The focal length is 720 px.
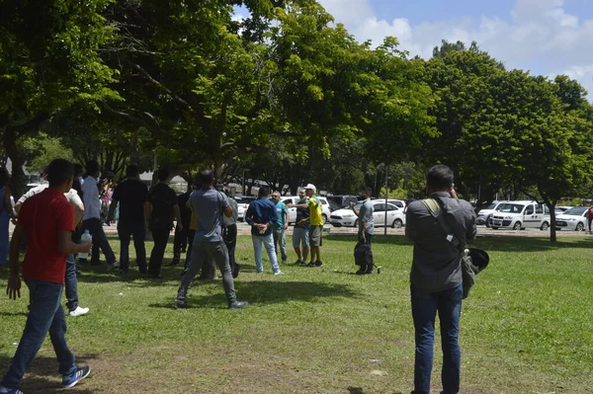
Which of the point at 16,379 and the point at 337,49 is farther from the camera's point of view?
the point at 337,49

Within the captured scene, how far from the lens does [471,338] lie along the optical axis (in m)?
7.80

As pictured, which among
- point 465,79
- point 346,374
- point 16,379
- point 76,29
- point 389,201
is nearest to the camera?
point 16,379

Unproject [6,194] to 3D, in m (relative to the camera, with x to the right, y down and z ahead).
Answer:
(-3.58, -0.04, 8.88)

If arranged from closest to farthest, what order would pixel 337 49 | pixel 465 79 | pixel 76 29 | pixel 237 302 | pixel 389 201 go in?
pixel 76 29, pixel 237 302, pixel 337 49, pixel 465 79, pixel 389 201

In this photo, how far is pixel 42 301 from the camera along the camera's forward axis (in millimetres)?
4938

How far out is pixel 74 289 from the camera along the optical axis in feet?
27.0

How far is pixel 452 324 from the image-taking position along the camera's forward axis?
526cm

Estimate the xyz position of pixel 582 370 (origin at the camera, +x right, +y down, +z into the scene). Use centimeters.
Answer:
(260, 158, 652)

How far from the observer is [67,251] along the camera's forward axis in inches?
193

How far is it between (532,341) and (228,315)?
3.50 metres

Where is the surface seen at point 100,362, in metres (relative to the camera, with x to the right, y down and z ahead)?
(-1.72, 1.46, 6.30)

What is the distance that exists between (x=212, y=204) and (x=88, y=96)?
13.9 feet

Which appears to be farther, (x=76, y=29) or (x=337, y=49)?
(x=337, y=49)

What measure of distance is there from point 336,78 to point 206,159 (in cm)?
788

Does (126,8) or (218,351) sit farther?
(126,8)

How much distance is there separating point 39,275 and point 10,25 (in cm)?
244

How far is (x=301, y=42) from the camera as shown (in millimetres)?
11719

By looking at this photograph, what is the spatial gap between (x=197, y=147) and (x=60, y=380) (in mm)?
10124

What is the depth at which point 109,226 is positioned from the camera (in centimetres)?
2861

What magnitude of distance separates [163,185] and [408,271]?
5.73m

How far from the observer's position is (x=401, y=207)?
40.4m

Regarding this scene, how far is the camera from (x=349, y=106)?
37.0ft
